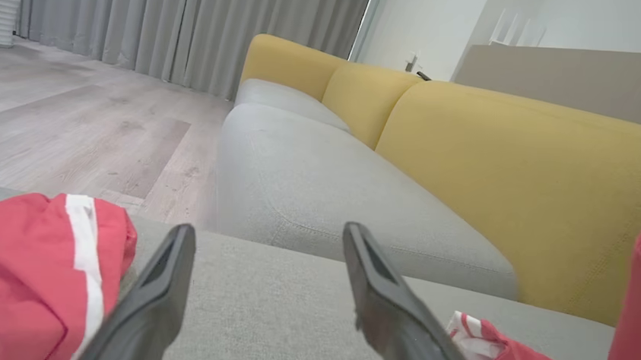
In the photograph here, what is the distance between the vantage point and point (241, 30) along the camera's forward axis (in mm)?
3442

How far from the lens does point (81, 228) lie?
0.236 meters

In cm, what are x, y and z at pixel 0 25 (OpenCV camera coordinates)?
(-223.6, -110.7, 232.7)

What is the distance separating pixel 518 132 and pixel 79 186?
4.107ft

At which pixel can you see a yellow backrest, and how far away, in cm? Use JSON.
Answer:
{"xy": [540, 166], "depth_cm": 89.8}

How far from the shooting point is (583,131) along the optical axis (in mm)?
858

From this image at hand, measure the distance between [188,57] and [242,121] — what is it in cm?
255.9

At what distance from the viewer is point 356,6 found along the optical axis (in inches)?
141.78

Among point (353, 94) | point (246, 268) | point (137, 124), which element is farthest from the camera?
point (353, 94)

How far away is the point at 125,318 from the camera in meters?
0.065

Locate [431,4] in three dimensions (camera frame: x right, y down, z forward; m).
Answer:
(0.651, -1.047, 2.381)

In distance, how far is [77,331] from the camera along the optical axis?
15.7cm

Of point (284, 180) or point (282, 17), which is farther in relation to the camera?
point (282, 17)

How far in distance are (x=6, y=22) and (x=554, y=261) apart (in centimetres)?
335.7

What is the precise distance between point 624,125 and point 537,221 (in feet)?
0.809

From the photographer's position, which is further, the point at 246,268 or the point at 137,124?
the point at 137,124

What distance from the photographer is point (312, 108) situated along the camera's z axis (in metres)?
2.101

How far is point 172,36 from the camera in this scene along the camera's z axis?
332.2 cm
